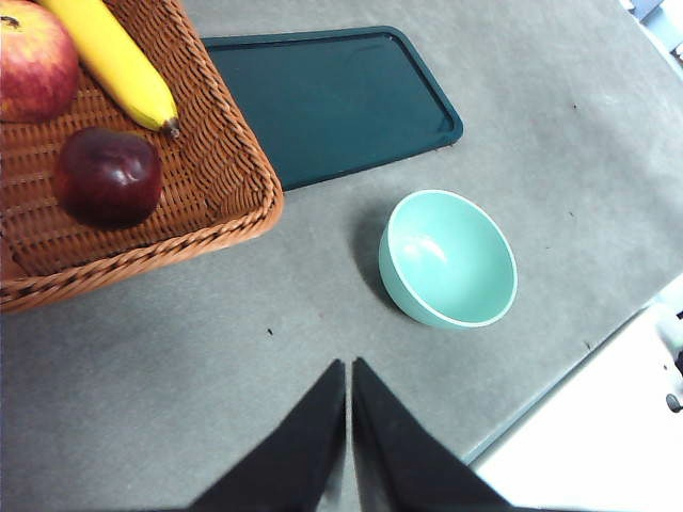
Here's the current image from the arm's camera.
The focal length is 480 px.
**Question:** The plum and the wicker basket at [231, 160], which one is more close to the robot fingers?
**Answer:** the plum

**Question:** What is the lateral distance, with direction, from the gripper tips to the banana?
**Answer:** left 165 millimetres

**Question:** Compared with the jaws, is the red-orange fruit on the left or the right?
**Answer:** left

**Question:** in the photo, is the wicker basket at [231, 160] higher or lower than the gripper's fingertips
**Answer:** higher

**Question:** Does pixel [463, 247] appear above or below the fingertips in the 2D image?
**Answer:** above

